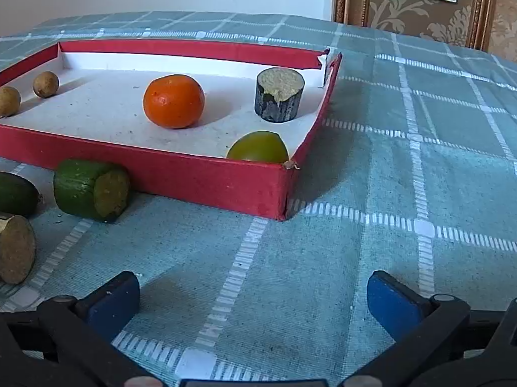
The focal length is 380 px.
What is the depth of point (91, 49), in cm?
37.8
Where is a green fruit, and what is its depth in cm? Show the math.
Location: (258, 146)
Edge pixels: (234, 143), (286, 149)
Apparent span = √((286 - 234)² + (149 - 143)²) = 52 px
True span ≈ 2.9 cm
Distance = focal length × true span / apparent span = 380 × 2.9 / 52 = 21.2 cm
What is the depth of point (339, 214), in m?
0.20
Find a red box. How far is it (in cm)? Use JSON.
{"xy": [245, 186], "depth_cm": 18.6}
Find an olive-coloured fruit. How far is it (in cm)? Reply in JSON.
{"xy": [6, 103], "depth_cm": 28.4}
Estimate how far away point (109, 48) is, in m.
0.37
